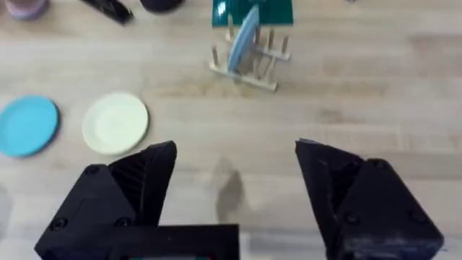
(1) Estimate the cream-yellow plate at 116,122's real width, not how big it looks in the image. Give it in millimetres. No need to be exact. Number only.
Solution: 117
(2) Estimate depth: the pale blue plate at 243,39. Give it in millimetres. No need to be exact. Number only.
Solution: 387
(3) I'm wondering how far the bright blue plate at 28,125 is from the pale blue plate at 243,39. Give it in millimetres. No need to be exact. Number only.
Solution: 406
